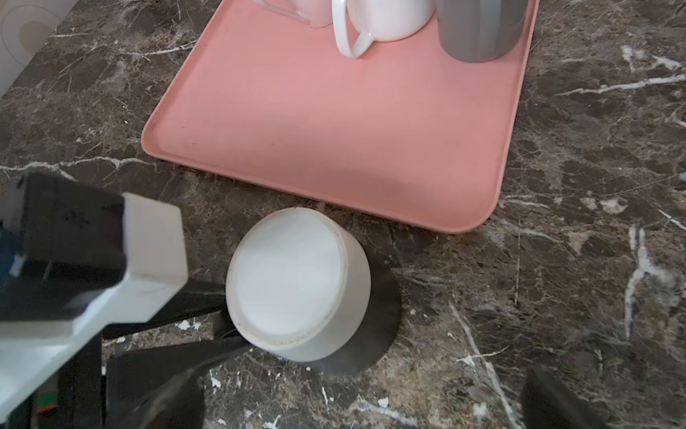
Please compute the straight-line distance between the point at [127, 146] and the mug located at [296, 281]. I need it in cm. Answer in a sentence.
The estimated distance from the mug located at [296, 281] to the point at [127, 146] is 34.7 cm.
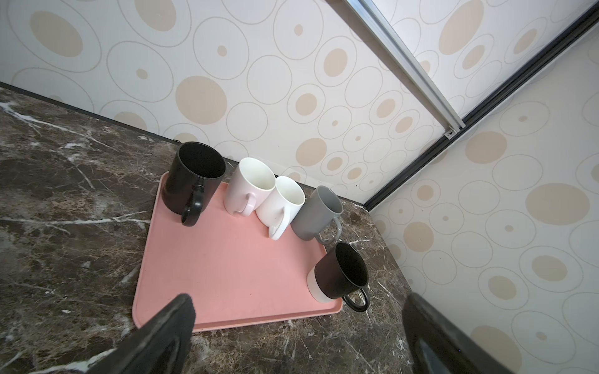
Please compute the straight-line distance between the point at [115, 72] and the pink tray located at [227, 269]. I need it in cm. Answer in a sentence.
The estimated distance from the pink tray located at [227, 269] to the point at [115, 72] is 39.9 cm.
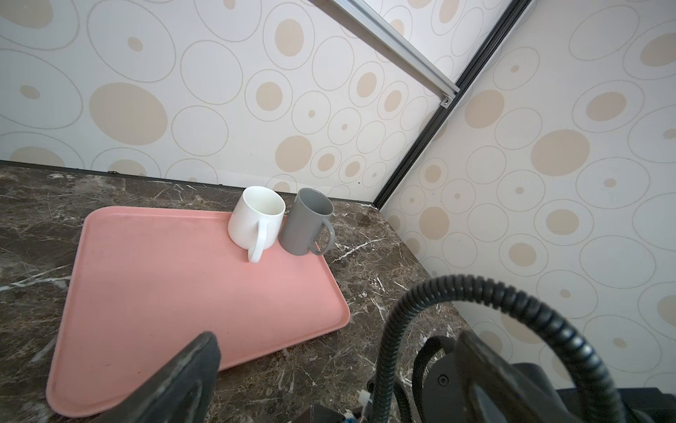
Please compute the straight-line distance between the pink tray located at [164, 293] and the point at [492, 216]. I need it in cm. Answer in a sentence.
The estimated distance from the point at [492, 216] to the pink tray located at [164, 293] is 77.7 cm.
